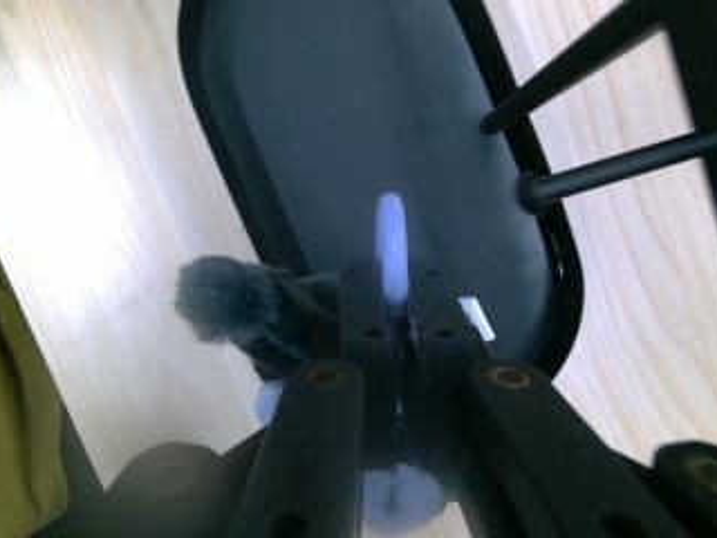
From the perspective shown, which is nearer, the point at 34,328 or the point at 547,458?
the point at 547,458

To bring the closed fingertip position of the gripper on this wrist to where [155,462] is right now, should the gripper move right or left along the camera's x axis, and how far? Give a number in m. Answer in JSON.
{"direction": "left", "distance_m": 0.031}

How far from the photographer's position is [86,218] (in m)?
0.284

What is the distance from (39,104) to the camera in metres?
0.277

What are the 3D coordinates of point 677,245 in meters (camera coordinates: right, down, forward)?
(0.182, -0.013, 0.281)

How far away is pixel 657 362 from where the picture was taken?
11.40 inches

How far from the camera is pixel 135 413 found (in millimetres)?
301

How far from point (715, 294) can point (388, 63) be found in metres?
0.228

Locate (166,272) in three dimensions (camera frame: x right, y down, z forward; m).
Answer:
(-0.115, 0.002, 0.288)

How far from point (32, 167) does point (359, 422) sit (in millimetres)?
304

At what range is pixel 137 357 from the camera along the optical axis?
0.969ft

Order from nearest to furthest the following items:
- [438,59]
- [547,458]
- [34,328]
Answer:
[547,458] → [438,59] → [34,328]

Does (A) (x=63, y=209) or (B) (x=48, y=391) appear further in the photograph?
(B) (x=48, y=391)

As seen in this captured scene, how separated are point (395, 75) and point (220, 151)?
0.353 feet

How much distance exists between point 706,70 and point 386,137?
0.618ft

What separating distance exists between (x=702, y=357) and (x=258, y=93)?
29.9cm

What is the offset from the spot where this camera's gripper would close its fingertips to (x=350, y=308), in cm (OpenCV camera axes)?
(-0.7, -0.1, -2.0)

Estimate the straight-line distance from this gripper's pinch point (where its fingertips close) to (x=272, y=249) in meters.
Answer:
0.181

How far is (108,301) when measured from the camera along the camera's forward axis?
0.954 feet

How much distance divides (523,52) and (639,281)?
0.145 m

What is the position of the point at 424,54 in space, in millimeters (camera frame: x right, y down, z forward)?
(36, -118, 268)

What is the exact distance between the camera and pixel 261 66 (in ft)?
0.889

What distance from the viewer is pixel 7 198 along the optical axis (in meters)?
0.284

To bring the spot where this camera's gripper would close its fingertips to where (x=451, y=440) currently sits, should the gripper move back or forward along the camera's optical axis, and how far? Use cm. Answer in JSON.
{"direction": "back", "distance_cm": 2.9}

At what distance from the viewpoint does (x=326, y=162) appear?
277mm

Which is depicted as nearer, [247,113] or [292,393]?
[292,393]

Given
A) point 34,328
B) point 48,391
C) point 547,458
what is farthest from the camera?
point 48,391
